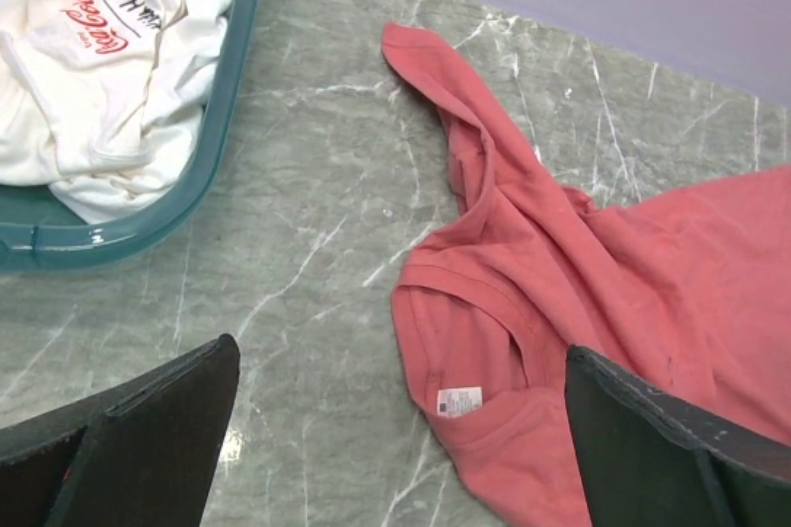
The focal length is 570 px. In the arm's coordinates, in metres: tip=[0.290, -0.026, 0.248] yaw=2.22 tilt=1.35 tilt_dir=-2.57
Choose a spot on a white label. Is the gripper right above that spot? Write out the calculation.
White label: at (455, 401)
Going straight down, the gripper lands at: (282, 474)
Offset right in the image: about 0.110 m
Offset up in the image: about 0.054 m
Image right, in the arm's axes = (cos(yaw), sin(yaw)) = (cos(2.22), sin(2.22)) = (-0.605, 0.797)
Image up, in the arm's axes = (-sin(yaw), cos(yaw)) = (-0.797, -0.605)
Move = offset right * image right + offset up * image up = 0.110 * (-0.605, 0.797) + 0.054 * (-0.797, -0.605) = (-0.110, 0.055) m
Goal = tip + move = (0.290, -0.026) + (-0.110, 0.055) = (0.180, 0.029) m
Distance to move = sqrt((-0.110)^2 + 0.055^2) = 0.123 m
Lined up (within 0.02 m)? 0.123 >= 0.02, so no
